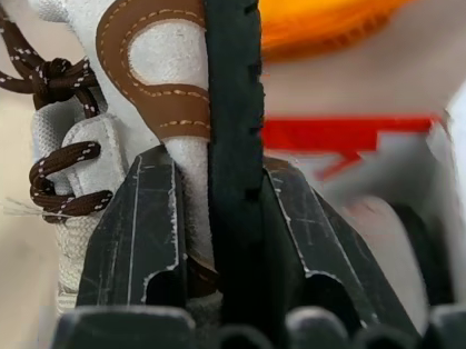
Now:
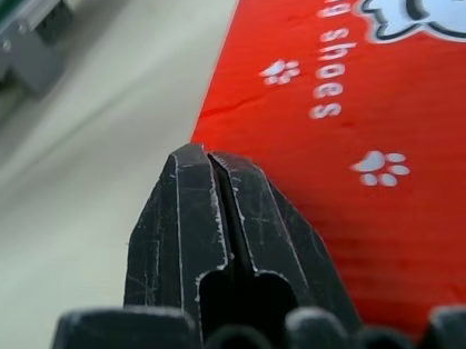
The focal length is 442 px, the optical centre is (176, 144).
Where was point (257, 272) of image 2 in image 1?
on the gripper
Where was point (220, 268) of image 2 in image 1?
on the gripper
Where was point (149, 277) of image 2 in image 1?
on the gripper
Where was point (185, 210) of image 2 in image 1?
on the gripper
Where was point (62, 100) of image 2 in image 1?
out of view
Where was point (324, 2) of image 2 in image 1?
out of view
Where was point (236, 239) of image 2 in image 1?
on the gripper
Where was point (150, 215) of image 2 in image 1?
on the gripper
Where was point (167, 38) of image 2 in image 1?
out of view
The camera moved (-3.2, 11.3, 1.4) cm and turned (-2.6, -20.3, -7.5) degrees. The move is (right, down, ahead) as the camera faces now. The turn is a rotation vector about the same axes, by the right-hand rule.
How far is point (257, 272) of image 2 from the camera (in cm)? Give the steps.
Same point in image 1: it moves with the camera, so can't triangulate
Estimated depth ≈ 6.2 cm
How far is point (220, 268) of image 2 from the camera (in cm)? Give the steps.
Same point in image 1: it moves with the camera, so can't triangulate
Estimated depth ≈ 6.0 cm
